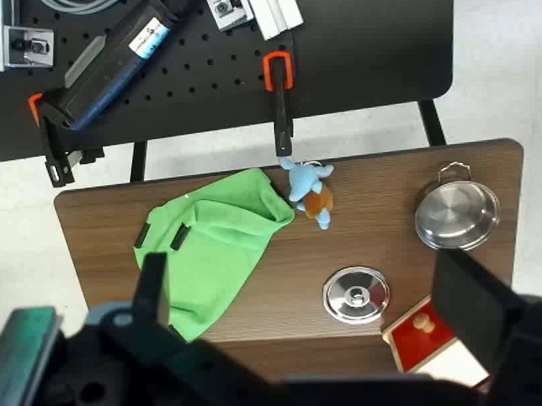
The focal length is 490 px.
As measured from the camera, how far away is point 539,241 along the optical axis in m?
1.551

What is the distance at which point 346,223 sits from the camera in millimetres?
674

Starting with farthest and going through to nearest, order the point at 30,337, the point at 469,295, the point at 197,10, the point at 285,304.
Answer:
1. the point at 285,304
2. the point at 197,10
3. the point at 469,295
4. the point at 30,337

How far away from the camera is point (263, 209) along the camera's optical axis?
65.1cm

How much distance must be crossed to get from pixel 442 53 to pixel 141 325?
0.536 m

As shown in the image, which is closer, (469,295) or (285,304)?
(469,295)

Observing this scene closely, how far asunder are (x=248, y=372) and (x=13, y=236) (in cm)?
176.8

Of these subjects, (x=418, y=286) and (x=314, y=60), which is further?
(x=418, y=286)

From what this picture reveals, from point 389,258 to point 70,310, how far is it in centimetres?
141.4

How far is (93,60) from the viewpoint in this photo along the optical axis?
513 millimetres

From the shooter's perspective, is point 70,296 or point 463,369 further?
point 70,296

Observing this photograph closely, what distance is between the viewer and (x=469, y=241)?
0.649m

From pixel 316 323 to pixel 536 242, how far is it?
1.086 m

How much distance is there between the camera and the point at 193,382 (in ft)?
0.273

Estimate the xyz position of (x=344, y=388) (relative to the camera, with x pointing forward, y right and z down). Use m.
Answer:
(0.094, 0.014, 0.035)

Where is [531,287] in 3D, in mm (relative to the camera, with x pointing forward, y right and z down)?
(1614, 809, 267)

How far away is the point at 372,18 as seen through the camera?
1.786 feet

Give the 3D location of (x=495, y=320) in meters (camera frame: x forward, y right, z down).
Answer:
(0.132, 0.058, 0.031)

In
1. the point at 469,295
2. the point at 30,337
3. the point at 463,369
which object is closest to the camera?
the point at 30,337

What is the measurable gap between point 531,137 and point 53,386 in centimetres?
154.2

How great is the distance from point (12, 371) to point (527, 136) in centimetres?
154.4

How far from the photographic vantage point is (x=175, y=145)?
1.390 m

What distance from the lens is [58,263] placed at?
1650 millimetres
